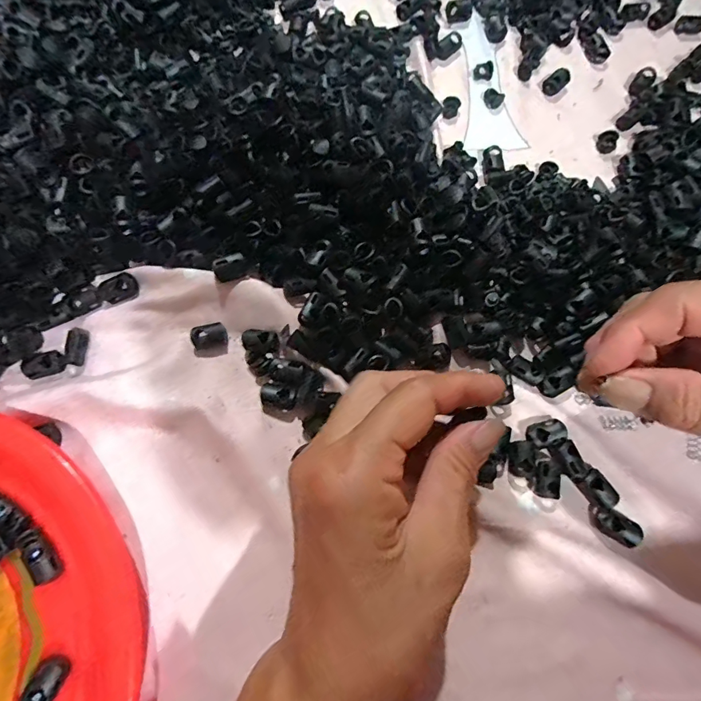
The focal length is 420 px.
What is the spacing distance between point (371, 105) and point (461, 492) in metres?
0.23

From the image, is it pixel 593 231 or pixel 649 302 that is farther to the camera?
pixel 593 231

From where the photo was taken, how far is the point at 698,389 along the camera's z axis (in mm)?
169

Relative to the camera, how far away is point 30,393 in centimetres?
23.1

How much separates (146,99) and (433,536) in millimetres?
297

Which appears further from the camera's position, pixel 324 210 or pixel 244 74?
pixel 244 74

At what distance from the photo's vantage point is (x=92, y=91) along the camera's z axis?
0.25 meters

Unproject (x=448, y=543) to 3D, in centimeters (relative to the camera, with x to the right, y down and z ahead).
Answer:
(3.5, 6.9, 14.9)

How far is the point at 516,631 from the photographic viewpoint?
213mm

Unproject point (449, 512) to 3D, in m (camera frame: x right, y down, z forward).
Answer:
(0.037, 0.060, 0.156)

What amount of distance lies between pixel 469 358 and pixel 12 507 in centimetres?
25.9

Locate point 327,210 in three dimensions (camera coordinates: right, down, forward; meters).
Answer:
(-0.013, -0.082, 0.246)

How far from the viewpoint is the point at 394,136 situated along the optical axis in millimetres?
259

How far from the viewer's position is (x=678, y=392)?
0.561 ft

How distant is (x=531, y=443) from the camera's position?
232mm

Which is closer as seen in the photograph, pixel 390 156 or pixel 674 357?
pixel 674 357

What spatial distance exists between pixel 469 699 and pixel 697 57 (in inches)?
17.85

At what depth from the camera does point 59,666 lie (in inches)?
7.75

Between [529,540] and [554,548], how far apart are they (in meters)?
0.01

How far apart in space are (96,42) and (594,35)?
0.36m

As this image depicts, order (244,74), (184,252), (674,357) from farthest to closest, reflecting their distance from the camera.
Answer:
(244,74), (184,252), (674,357)

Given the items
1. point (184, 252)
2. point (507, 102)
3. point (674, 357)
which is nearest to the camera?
point (674, 357)

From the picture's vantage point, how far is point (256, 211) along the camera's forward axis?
0.26 m
